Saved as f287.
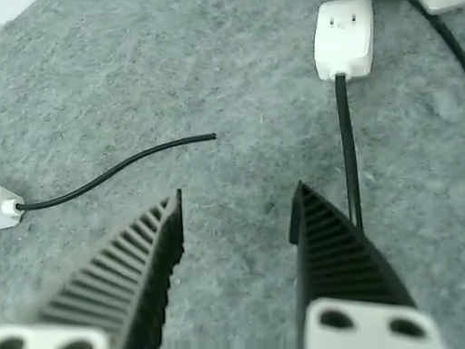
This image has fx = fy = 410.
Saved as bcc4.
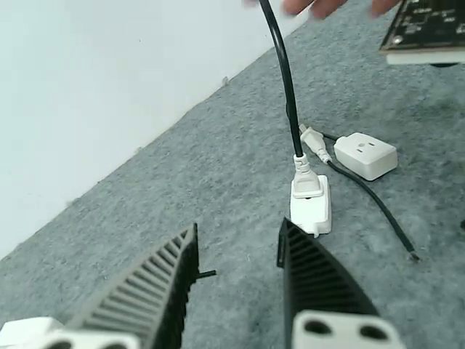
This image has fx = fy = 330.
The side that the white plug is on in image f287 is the right.
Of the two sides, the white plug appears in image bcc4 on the right.
